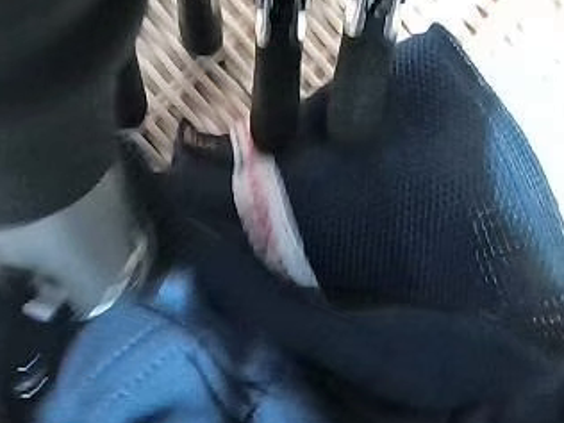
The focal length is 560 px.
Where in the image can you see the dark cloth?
(418, 250)

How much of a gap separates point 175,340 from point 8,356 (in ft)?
0.16

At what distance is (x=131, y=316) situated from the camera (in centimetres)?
15.5

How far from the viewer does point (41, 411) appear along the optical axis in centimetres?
15.2

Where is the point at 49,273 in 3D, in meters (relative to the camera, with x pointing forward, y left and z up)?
(0.143, 0.061, -0.017)

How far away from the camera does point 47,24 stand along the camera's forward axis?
6.7 cm

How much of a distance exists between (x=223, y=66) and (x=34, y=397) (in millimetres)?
117

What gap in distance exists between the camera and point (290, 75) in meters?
0.15

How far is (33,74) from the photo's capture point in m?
0.07

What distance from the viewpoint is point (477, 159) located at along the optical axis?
0.18 m

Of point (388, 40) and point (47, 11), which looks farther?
point (388, 40)

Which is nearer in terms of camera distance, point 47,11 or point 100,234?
point 47,11

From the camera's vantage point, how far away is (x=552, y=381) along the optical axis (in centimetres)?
16.2

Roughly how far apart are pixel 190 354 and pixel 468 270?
0.08m

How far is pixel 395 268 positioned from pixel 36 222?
101 mm

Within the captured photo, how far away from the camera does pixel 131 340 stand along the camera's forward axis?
0.503 ft

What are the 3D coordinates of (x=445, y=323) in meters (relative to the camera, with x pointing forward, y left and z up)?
(0.162, -0.044, -0.030)
